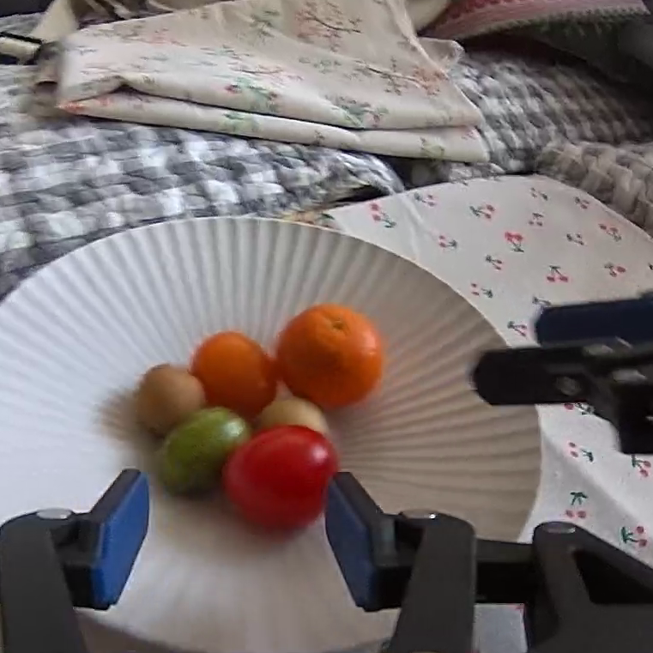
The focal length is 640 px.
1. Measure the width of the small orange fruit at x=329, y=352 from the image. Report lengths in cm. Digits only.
4.1
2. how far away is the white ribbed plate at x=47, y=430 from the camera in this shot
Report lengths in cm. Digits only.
22.1
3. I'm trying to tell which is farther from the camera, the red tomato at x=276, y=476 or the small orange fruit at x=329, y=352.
small orange fruit
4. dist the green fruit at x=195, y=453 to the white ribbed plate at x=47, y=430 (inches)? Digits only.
2.1
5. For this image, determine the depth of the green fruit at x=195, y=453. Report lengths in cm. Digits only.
21.7
